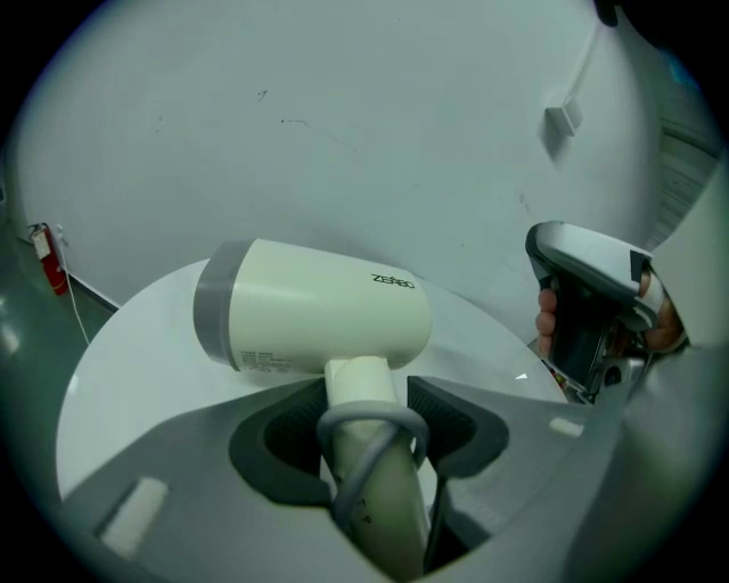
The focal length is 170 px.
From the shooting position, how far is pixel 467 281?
44.2cm

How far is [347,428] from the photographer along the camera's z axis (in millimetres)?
62

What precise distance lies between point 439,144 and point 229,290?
366mm

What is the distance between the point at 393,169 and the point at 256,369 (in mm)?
336

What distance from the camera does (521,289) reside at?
19.02 inches

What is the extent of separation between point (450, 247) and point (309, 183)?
329 millimetres

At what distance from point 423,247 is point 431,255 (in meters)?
0.031

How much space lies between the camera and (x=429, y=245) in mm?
366

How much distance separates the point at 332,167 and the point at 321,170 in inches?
0.71

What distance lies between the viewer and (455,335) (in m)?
0.321

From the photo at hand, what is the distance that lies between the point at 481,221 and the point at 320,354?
0.427 m

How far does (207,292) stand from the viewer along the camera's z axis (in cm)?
6.2

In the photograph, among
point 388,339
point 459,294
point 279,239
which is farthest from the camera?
point 459,294

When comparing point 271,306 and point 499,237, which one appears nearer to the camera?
point 271,306

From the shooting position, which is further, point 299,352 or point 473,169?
point 473,169

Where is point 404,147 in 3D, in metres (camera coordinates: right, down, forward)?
(0.068, -0.249, 0.240)

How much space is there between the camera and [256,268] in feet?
0.230

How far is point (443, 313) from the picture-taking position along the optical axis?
0.355 m

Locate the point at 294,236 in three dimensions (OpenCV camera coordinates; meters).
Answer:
(-0.144, -0.114, 0.328)

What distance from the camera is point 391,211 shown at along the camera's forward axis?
0.313 meters

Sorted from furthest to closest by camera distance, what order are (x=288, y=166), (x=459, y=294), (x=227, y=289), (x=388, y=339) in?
(x=459, y=294) > (x=288, y=166) > (x=388, y=339) > (x=227, y=289)

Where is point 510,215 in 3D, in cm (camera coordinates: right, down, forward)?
(35.1, -18.4, 32.1)

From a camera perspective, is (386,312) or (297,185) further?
(297,185)
